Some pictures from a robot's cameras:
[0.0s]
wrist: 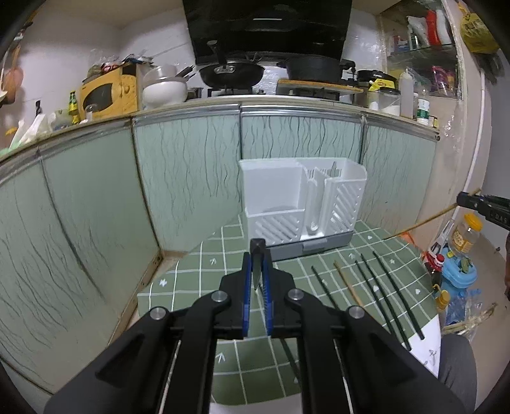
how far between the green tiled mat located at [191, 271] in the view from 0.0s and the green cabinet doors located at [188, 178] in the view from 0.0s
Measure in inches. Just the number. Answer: 18.9
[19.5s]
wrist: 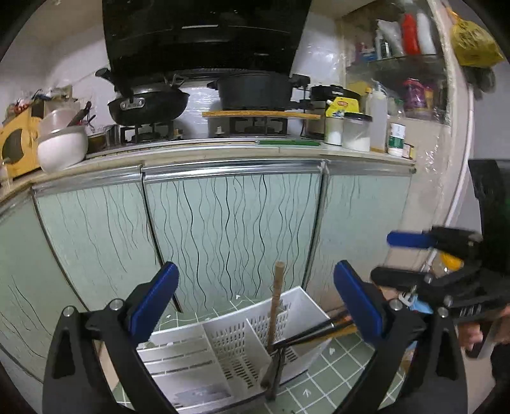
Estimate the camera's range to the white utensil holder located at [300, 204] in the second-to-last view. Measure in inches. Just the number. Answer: 13.6
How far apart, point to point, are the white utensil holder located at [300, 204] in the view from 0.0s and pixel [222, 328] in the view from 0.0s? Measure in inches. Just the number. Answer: 12.0
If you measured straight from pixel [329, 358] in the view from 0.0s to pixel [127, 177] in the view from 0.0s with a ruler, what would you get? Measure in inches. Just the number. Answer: 32.8
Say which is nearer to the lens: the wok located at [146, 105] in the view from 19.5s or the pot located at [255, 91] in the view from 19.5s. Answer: wok
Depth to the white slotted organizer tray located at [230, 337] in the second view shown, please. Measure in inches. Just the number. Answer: 8.7
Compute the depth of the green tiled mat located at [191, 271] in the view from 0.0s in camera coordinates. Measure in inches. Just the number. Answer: 13.7
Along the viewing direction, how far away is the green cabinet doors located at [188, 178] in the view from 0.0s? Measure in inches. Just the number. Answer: 29.1
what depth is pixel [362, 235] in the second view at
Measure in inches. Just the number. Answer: 23.7
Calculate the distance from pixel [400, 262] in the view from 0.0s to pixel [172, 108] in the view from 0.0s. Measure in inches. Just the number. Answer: 33.3
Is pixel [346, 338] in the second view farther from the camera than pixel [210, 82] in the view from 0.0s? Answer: no
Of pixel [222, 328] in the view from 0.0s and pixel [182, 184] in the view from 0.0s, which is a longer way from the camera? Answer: pixel [182, 184] in the view from 0.0s
